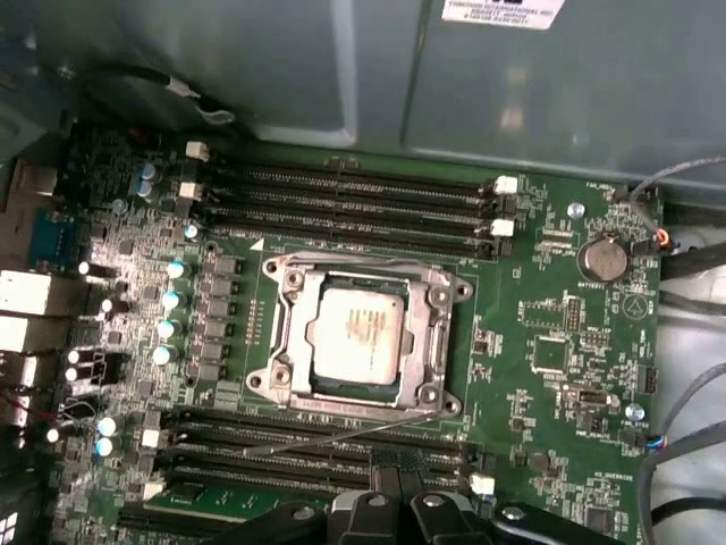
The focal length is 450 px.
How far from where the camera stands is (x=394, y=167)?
0.23 m

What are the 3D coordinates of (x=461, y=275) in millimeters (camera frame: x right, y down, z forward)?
(48, -2, 221)

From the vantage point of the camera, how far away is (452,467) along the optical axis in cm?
20.6

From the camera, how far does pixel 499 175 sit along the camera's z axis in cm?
22.4

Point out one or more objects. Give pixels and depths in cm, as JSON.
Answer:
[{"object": "cpu cover", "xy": [430, 328], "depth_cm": 21.1}]

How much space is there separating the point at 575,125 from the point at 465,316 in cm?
9.6

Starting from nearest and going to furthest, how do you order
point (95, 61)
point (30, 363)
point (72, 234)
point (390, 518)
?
1. point (390, 518)
2. point (95, 61)
3. point (30, 363)
4. point (72, 234)

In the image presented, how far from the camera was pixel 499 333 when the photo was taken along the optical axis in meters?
0.22

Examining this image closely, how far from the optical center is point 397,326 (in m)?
0.21

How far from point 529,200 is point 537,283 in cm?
4.2

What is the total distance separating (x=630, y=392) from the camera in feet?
0.70

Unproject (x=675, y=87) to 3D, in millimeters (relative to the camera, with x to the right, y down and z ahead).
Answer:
(103, -63, 145)

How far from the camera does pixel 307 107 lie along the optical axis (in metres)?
0.20

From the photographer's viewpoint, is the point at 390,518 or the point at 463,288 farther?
the point at 463,288

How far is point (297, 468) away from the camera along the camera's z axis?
20.9 cm

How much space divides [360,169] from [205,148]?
75mm

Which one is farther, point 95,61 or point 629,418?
point 629,418

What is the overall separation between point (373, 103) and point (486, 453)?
15.6 cm
